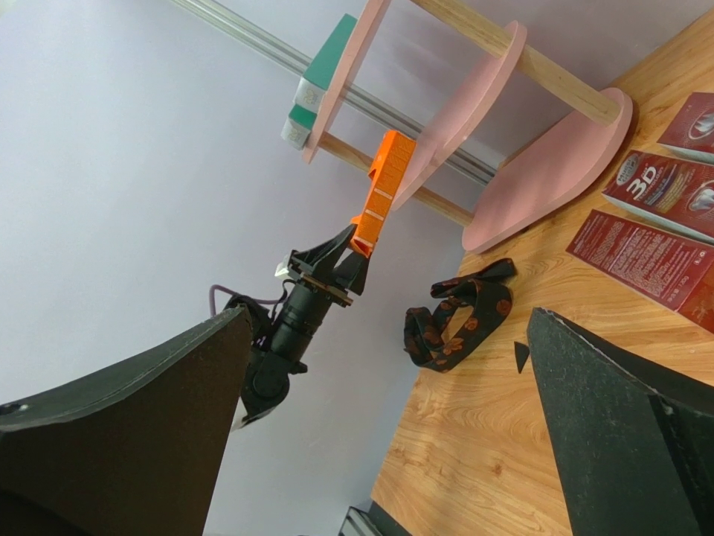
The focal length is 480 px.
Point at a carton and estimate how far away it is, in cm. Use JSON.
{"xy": [683, 272], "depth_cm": 36.6}
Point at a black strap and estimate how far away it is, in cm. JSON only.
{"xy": [475, 289], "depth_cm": 72.8}
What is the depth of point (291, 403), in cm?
86.8
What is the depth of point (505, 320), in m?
0.68
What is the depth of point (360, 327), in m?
0.93
